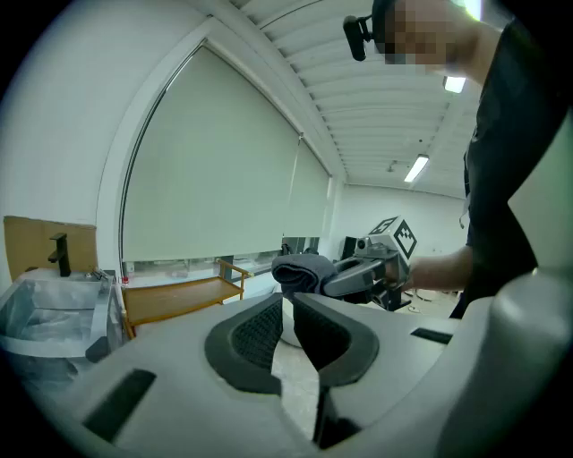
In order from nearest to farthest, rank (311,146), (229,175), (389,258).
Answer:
1. (389,258)
2. (229,175)
3. (311,146)

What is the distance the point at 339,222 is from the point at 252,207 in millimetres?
3326

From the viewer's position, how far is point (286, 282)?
0.561 ft

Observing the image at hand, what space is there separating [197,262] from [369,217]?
4.287m

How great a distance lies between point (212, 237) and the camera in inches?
41.56

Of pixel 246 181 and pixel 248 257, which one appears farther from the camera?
pixel 248 257

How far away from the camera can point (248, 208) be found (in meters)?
1.345

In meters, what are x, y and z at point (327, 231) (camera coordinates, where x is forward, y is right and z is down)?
(3.480, 1.074, 0.115)

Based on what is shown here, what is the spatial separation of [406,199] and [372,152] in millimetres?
2096

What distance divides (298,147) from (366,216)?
3.012 m

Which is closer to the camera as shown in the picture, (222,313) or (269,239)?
(222,313)

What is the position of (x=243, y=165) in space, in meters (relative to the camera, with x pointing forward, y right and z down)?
(1.207, -0.421, -0.601)

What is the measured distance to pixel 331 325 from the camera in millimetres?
57

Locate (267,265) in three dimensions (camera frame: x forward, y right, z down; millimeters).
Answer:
(2113, -311, 619)

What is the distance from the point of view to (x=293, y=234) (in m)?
2.189

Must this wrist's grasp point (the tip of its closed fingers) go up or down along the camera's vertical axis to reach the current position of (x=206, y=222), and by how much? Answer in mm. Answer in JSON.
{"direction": "up", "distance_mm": 91}

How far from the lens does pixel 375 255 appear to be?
0.208 metres

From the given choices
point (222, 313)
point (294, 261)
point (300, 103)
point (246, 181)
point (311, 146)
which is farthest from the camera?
point (311, 146)

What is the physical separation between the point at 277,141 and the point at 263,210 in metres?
0.908

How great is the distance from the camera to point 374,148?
226.9cm

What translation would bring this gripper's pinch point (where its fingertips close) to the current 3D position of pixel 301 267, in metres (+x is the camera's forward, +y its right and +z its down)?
(0.050, 0.010, -0.003)

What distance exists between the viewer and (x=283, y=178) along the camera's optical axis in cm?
177.4

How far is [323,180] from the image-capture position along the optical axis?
3102 millimetres

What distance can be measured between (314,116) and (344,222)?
3.072 m

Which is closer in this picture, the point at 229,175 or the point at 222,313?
the point at 222,313

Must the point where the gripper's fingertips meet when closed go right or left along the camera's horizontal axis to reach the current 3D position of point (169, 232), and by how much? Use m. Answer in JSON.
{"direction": "left", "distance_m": 0.815}

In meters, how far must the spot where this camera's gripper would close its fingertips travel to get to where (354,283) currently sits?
0.123
